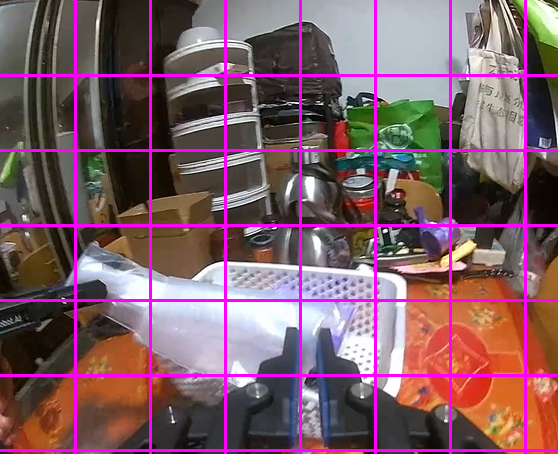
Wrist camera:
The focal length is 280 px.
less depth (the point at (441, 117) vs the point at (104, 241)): The point at (441, 117).
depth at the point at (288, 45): 0.93 metres.
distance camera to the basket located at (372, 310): 0.36 metres.
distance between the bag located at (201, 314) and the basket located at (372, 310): 0.28 metres.
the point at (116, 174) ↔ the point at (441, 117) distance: 1.46 metres.
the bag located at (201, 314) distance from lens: 0.16 metres.
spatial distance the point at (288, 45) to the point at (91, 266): 1.08 metres.
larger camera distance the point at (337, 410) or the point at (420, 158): The point at (420, 158).
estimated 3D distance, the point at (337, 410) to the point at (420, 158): 1.07 metres.
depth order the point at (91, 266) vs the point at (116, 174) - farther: The point at (116, 174).
